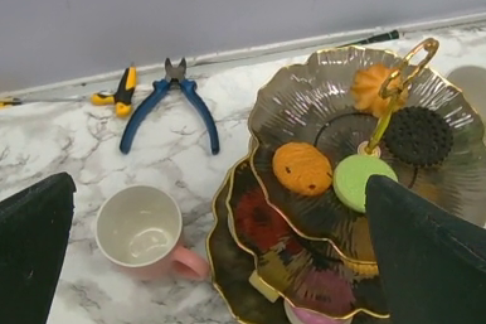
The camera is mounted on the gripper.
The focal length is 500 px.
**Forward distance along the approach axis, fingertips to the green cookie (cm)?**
11 centimeters.

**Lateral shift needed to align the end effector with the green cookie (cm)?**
Right 8 centimeters.

